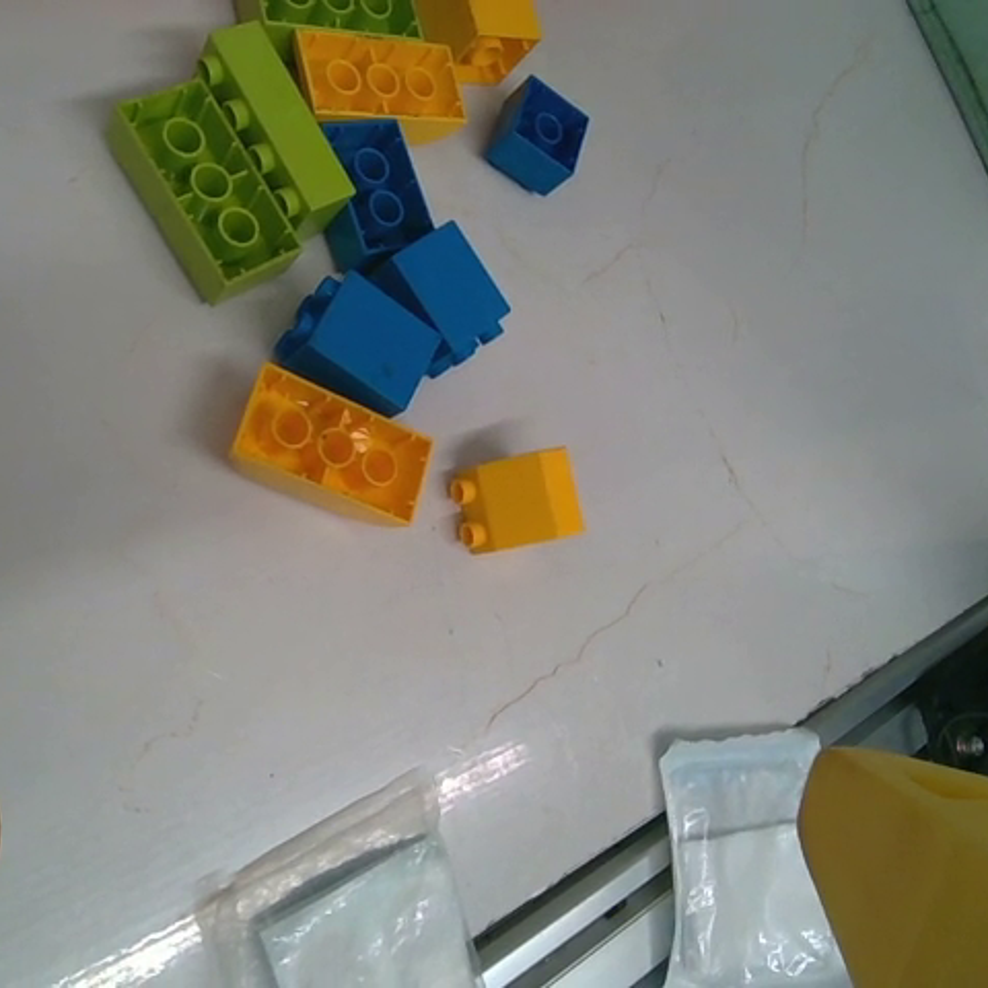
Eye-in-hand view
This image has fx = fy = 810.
Answer true or false: the lime green brick at (227, 231) is to the right of the blue brick at (538, 138).

false

Which way does the lime green brick at (227, 231) travel if it's shoved outward, away from the photo's middle, left or right?

left

